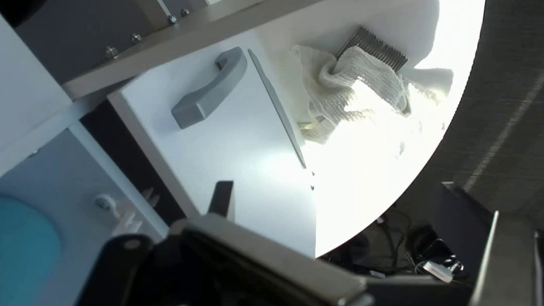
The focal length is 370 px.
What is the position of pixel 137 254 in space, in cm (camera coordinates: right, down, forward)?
(-3.9, 2.9, 10.8)

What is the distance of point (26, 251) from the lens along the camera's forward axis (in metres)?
0.205

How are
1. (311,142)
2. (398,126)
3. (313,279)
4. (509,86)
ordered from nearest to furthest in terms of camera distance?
(313,279), (398,126), (311,142), (509,86)

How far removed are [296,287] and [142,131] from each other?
0.139m

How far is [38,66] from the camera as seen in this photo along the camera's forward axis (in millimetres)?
171

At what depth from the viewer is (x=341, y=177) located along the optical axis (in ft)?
1.966

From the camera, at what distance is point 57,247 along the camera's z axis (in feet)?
0.746

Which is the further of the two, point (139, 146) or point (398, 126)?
point (398, 126)

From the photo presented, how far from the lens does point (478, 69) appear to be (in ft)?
3.949

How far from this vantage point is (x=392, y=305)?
0.090m

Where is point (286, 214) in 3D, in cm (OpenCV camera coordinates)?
(1.3, 5.7, 35.1)

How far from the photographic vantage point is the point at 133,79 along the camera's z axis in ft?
0.641

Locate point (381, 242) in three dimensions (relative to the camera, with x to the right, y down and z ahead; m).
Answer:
(0.468, 0.383, 1.628)

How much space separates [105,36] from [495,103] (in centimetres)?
129.2

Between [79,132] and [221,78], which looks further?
[221,78]

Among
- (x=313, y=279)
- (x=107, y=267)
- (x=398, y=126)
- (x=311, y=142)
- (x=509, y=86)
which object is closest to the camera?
(x=313, y=279)

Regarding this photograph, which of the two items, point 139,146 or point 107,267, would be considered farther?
point 139,146

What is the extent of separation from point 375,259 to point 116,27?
1591mm

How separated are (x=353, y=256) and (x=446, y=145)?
24.91 inches

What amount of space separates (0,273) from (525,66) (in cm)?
140.4

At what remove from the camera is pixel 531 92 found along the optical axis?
1226 millimetres

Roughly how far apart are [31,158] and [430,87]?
47.7 cm

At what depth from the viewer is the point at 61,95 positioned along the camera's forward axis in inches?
7.00
